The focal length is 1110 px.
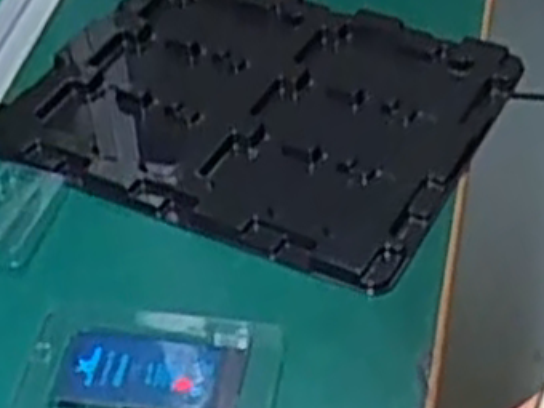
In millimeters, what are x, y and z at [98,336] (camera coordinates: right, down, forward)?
(-89, 68, 564)

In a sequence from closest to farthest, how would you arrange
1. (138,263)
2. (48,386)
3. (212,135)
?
(48,386) < (138,263) < (212,135)

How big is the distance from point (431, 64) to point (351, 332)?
21.2 cm

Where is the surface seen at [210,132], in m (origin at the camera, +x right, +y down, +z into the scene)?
(-0.037, -0.043, 0.673)

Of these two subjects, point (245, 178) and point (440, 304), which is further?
point (245, 178)

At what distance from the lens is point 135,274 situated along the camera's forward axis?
0.600m

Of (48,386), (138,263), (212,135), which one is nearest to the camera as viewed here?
(48,386)

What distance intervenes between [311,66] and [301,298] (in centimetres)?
18.9

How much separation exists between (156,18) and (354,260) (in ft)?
0.844

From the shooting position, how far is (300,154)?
0.657 meters

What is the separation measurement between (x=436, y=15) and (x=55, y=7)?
0.288 m

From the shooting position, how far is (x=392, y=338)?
56.4 cm

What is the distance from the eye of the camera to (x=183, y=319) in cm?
56.9

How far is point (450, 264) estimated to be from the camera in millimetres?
591

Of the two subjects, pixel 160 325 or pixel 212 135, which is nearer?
pixel 160 325

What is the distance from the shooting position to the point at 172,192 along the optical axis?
0.634m

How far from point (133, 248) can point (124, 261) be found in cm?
1.2

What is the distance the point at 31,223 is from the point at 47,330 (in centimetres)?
8.1

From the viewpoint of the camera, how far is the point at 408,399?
53.9 cm

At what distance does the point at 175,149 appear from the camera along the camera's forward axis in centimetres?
66.5

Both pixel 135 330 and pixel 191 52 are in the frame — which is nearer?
pixel 135 330

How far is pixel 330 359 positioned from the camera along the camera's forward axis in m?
0.554

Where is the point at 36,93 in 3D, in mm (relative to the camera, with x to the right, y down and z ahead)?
(-150, -70, 708)
